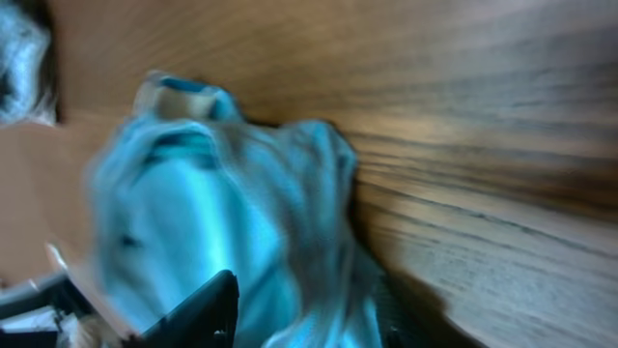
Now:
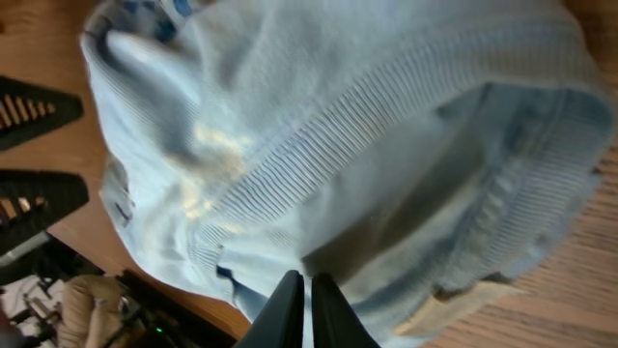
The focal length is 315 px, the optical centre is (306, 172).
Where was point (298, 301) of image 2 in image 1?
on the gripper
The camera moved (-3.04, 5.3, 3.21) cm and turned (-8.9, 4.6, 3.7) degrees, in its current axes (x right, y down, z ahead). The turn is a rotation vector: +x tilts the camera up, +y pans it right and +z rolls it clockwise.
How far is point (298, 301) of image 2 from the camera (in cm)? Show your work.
Same point in image 1: it moves with the camera, so can't triangulate
Estimated depth ≈ 7.8 cm
